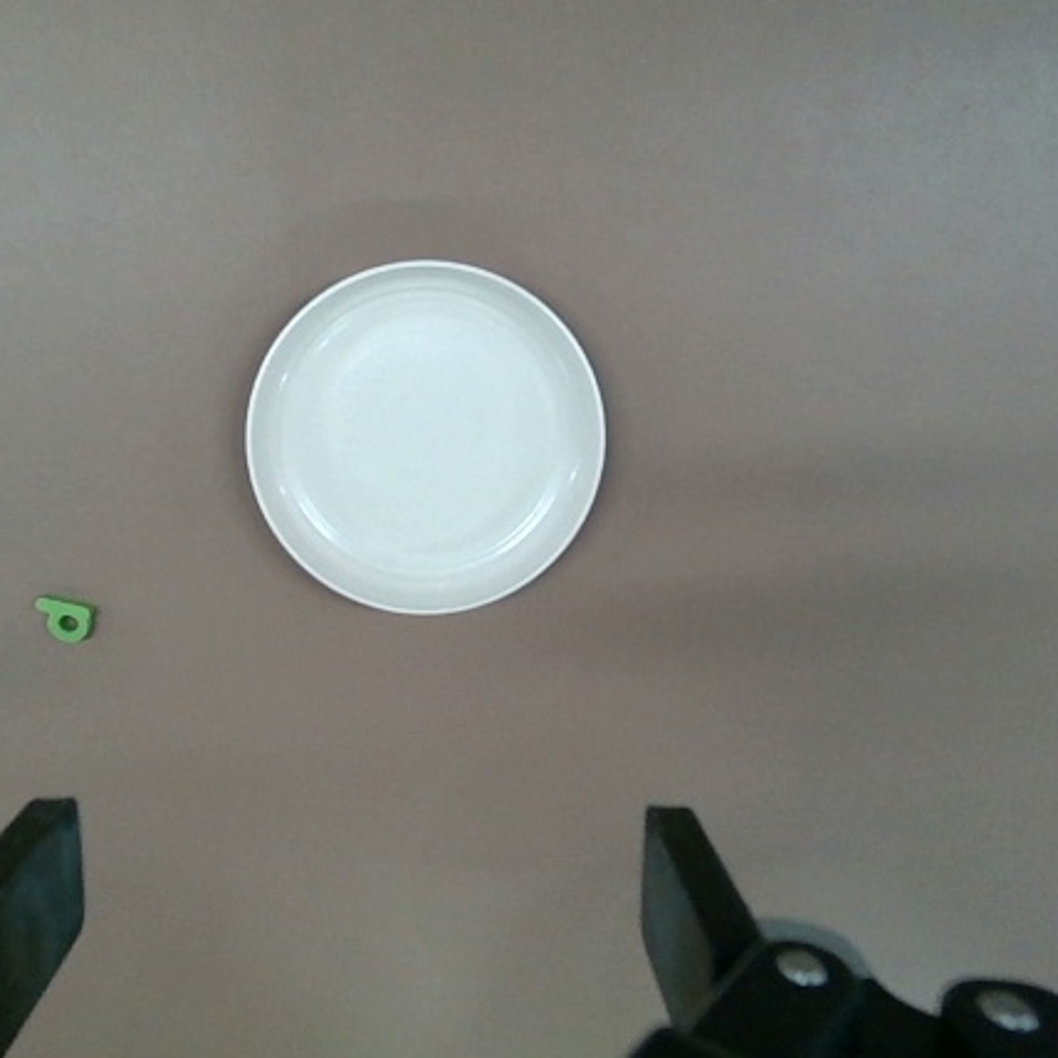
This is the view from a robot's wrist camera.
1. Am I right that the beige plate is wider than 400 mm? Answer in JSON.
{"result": false}
